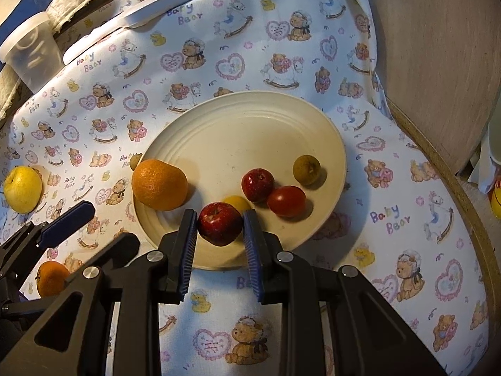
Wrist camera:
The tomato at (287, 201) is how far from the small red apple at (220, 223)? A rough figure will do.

2 inches

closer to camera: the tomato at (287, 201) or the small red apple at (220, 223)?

The small red apple

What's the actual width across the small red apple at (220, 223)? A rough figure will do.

1 inch

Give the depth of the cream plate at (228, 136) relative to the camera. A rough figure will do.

9 inches

